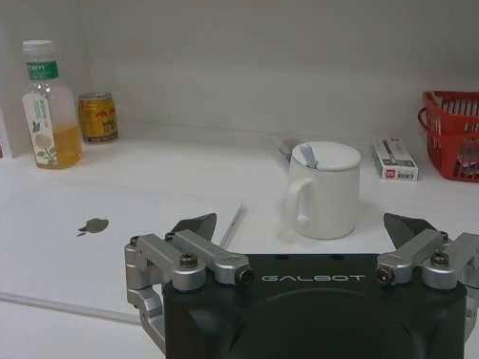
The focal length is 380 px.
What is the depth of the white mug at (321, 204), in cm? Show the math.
True size: about 12.0 cm
Edges: (318, 239), (328, 142)
Size in pixels = sqrt((328 - 318)^2 + (239 - 142)^2) = 98 px
Depth = focal length * true size / size in pixels = 380 * 12.0 / 98 = 46.5 cm
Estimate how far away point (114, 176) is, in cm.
59.9
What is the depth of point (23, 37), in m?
0.655
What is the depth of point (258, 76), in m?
0.781
